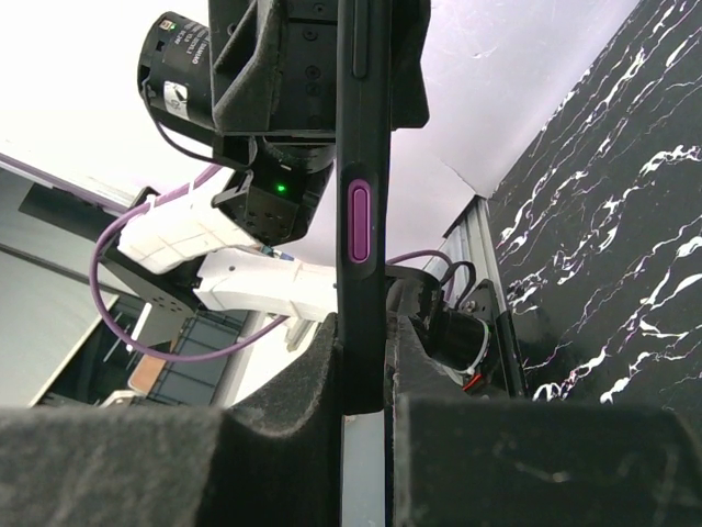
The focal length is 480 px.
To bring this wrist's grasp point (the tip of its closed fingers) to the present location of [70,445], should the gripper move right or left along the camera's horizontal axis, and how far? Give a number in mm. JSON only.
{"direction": "left", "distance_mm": 25}

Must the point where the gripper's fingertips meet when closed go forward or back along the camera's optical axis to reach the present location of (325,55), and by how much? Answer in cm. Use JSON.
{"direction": "forward", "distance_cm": 4.7}

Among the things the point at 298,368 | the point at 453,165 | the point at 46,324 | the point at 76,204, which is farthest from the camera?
the point at 46,324

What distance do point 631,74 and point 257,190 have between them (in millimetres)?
421

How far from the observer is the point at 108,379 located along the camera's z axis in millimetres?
2762

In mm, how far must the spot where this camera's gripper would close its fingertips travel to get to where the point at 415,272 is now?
343

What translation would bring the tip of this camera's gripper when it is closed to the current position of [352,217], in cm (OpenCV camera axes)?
(-0.6, -3.0, -3.6)

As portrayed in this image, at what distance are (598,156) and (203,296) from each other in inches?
17.55

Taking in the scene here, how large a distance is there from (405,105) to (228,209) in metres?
0.223

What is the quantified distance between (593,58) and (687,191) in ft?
1.024

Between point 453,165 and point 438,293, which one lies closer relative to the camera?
point 438,293

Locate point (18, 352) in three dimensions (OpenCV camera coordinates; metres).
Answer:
(-1.774, 0.480, 2.697)

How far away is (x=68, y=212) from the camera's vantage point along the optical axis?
0.891m

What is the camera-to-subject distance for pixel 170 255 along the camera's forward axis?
48.2 cm

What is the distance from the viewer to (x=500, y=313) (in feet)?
1.733

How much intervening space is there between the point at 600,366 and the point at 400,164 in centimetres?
45.0

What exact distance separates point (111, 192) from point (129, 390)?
183.1 cm

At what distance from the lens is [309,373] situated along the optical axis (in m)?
0.095

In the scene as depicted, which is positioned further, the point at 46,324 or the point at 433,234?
the point at 46,324

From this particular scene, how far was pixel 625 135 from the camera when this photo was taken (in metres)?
0.445

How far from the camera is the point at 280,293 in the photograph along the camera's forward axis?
0.503m

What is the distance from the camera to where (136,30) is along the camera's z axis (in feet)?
2.104

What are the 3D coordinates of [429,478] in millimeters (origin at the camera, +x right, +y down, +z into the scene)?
(5, 14, 30)

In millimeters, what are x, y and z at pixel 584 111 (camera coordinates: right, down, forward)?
(277, -181, 542)

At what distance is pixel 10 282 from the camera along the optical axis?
9.638 ft

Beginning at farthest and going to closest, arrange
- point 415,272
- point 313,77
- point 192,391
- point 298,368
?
1. point 192,391
2. point 415,272
3. point 313,77
4. point 298,368

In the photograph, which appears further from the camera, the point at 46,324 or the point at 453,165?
the point at 46,324
